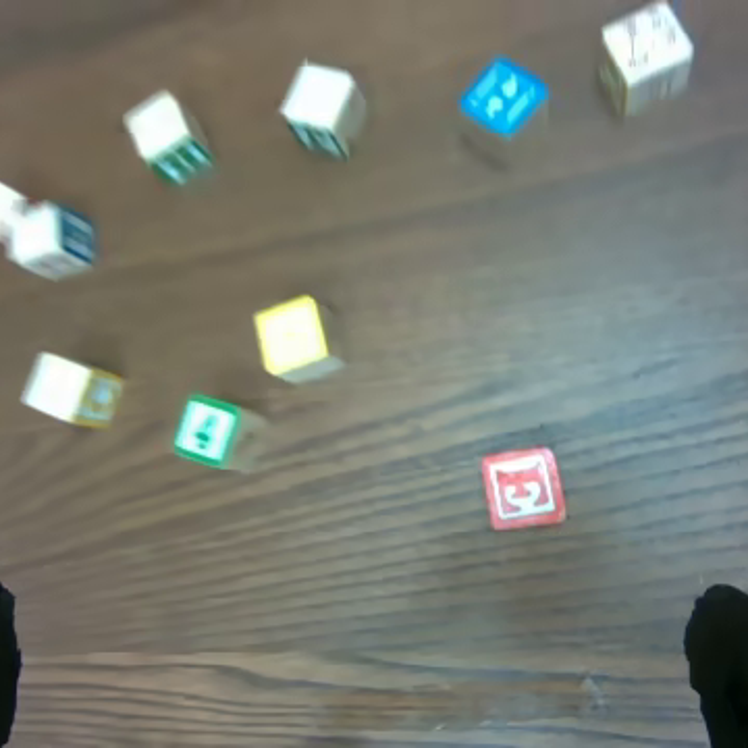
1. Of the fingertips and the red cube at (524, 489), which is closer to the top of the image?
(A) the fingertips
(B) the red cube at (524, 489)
(B) the red cube at (524, 489)
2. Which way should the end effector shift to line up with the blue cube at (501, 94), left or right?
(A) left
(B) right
(B) right
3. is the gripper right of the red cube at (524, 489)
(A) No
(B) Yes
(A) No
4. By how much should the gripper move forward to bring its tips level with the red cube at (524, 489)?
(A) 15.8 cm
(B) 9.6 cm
(A) 15.8 cm
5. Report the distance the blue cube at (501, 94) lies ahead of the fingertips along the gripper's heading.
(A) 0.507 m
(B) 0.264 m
(B) 0.264 m
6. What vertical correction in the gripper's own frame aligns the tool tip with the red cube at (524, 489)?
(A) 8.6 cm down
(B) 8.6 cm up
(A) 8.6 cm down
